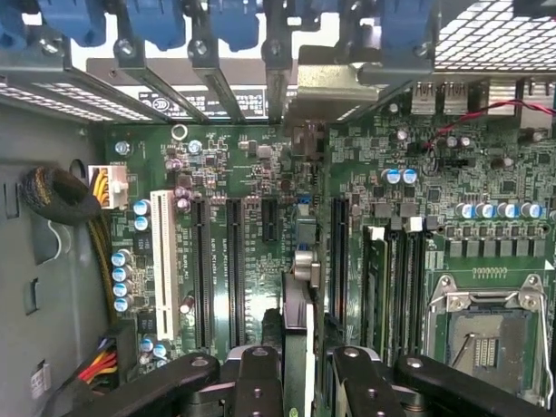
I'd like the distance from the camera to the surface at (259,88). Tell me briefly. Estimated at 129mm.
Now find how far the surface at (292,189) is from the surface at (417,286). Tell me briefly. ~96mm
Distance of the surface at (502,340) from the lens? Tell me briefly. That's 220mm.
